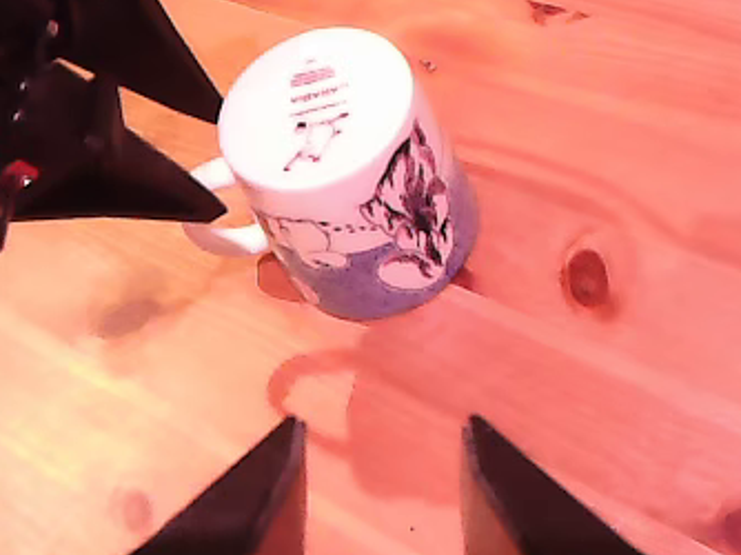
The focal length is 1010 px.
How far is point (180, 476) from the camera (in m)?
0.380
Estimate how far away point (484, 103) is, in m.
0.430
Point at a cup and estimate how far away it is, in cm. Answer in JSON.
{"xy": [353, 176], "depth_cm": 32.8}
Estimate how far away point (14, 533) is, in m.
0.388
